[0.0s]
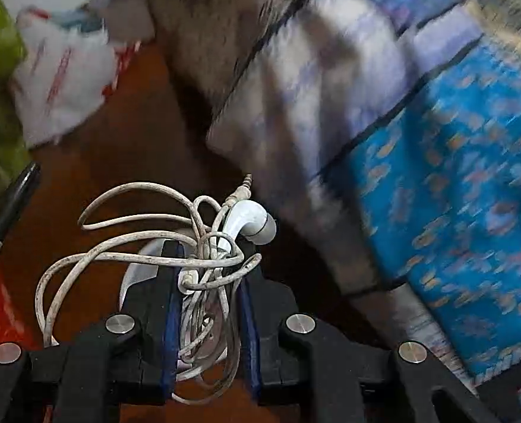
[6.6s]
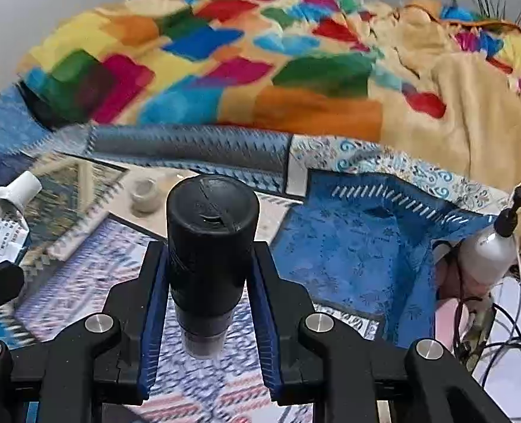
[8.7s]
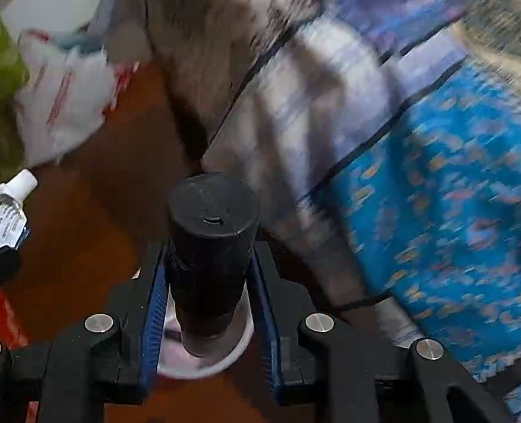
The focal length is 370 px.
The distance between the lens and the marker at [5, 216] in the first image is 0.159 meters.
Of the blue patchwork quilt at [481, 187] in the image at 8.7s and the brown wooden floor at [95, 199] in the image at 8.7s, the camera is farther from the brown wooden floor.
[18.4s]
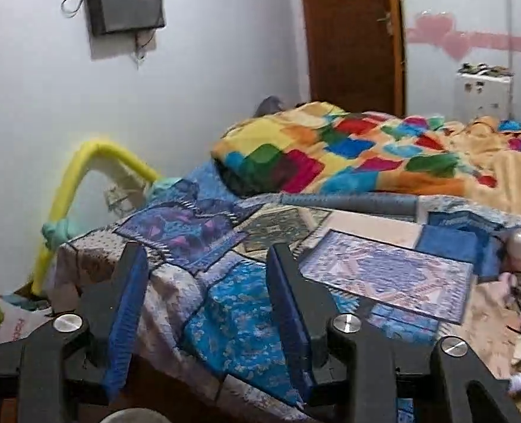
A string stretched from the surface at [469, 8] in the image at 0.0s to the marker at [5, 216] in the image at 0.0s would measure 0.425 meters.
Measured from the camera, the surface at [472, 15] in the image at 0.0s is 0.282 meters away.
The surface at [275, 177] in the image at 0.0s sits 0.340 meters from the camera.
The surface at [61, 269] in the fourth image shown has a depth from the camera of 0.762 meters.
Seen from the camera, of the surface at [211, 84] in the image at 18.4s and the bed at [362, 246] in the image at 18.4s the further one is the surface at [211, 84] in the image at 18.4s.
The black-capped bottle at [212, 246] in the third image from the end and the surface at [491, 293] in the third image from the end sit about 0.461 meters from each other.
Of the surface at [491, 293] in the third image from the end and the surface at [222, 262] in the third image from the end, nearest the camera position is the surface at [222, 262] in the third image from the end.
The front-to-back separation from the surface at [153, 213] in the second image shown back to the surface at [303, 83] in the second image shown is 0.090 meters.
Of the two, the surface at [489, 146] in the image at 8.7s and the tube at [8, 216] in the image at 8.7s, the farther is the surface at [489, 146] in the image at 8.7s.
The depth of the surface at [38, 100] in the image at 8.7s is 0.681 meters.
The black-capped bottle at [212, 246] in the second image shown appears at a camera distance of 0.091 meters.
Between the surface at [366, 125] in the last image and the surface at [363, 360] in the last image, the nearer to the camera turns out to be the surface at [363, 360] in the last image.
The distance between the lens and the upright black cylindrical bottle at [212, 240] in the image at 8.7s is 0.088 meters.
